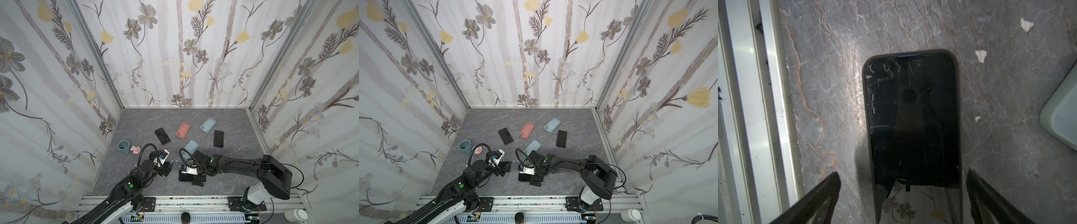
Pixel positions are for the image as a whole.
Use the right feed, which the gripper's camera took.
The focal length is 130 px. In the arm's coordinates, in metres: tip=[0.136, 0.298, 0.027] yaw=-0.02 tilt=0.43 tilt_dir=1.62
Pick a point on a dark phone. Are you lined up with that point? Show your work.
Dark phone: pixel (912, 116)
Where the gripper would land: (901, 170)
Offset right in the image: about 0.009 m
Offset up in the image: about 0.043 m
Image right, in the arm's axes = (cos(yaw), sin(yaw)) = (cos(-0.02), sin(-0.02)) = (1.000, -0.020)
Image up, in the arm's axes = (-sin(yaw), cos(yaw)) = (0.020, 1.000)
Move = offset right * image right + offset up * image up = 0.009 * (1.000, -0.020) + 0.043 * (0.020, 1.000) = (0.010, 0.043) m
Goal = tip + move = (0.136, 0.298) + (0.010, 0.043) = (0.146, 0.341) m
Length of the move = sqrt(0.010^2 + 0.043^2) = 0.044 m
Lined up (within 0.02 m)? 0.044 >= 0.02, so no
